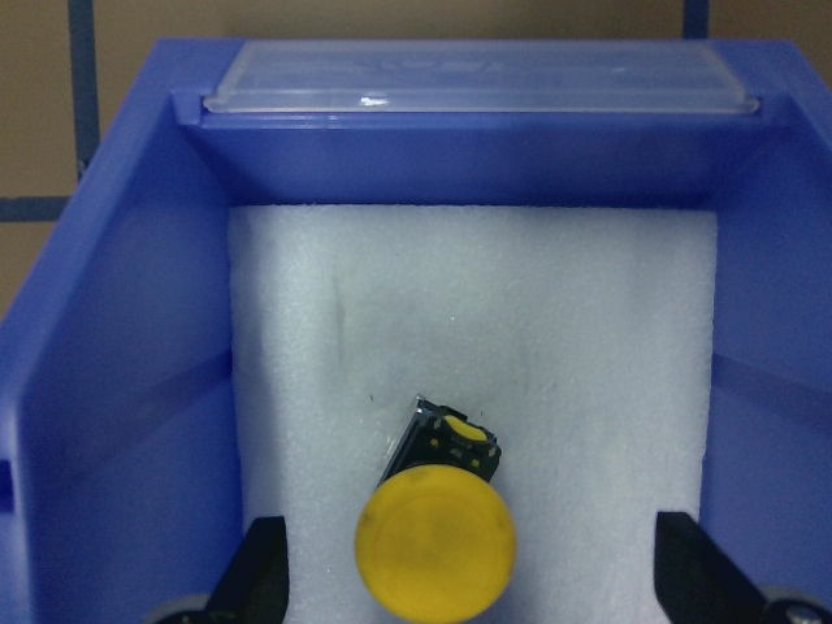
how much do we shift the wrist sideways to center the fingers on the yellow button seen at x=434, y=533
I need it in mm. -> left: 9
